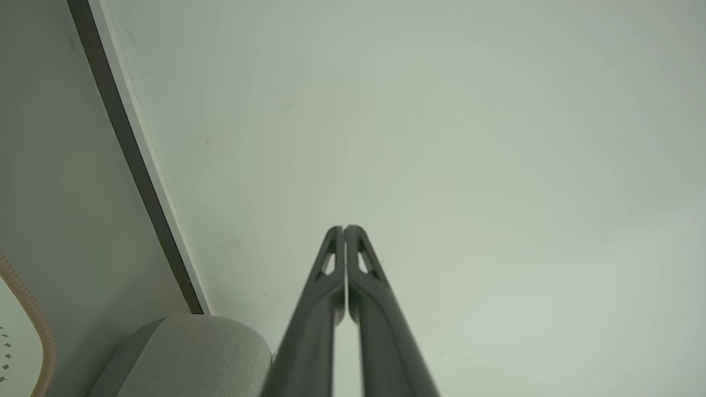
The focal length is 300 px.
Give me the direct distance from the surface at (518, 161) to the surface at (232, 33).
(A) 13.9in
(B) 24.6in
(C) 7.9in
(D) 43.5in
B
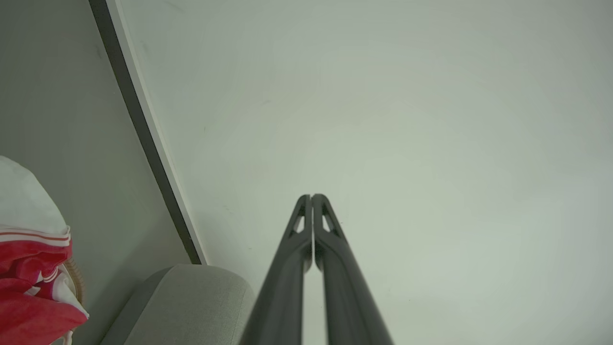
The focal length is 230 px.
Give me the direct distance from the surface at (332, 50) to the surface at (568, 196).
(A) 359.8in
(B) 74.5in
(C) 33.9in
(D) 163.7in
C
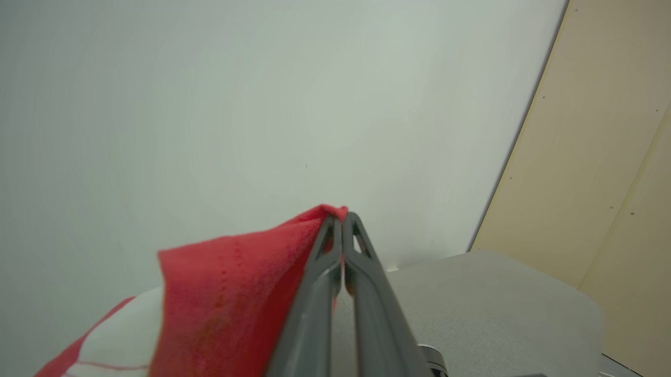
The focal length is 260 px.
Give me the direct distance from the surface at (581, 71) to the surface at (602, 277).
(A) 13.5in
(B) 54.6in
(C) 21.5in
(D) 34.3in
D
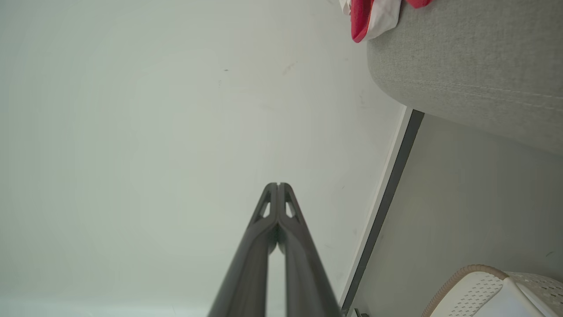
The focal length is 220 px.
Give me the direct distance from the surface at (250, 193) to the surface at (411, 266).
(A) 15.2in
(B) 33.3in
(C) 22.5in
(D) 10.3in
C
